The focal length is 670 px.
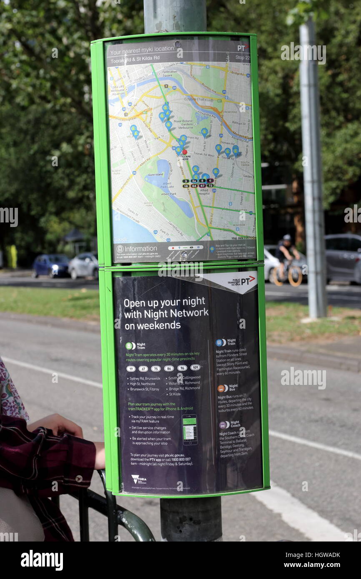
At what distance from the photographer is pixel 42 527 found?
2.07 meters

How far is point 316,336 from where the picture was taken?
1169 cm

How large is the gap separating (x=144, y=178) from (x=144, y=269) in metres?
0.30

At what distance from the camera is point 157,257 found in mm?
2191

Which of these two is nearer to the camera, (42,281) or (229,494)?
(229,494)

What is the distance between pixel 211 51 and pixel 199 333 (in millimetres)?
918

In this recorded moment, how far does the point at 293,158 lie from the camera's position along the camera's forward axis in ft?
105

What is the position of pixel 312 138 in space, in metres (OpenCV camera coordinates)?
(2.54, -2.92, 12.91)

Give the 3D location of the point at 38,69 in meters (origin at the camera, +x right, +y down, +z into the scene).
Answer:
(-3.55, -5.48, 16.67)

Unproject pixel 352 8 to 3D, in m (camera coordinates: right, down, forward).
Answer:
(7.05, -11.51, 27.44)

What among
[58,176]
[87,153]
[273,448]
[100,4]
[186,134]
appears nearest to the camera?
[186,134]

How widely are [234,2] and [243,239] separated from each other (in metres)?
28.5

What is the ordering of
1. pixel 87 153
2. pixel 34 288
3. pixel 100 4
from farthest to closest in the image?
pixel 34 288 > pixel 87 153 > pixel 100 4

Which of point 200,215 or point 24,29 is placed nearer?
point 200,215

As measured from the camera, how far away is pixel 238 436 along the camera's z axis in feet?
7.28

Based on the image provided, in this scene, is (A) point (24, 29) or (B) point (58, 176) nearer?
(A) point (24, 29)

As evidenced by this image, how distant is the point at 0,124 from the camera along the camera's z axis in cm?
3116

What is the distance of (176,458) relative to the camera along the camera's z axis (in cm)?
217

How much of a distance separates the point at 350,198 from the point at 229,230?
36.3m

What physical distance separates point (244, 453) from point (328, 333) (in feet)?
32.6

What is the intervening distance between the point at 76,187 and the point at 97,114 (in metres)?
35.5

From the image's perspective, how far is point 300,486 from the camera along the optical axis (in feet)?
16.8

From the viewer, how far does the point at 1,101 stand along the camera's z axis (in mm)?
18750
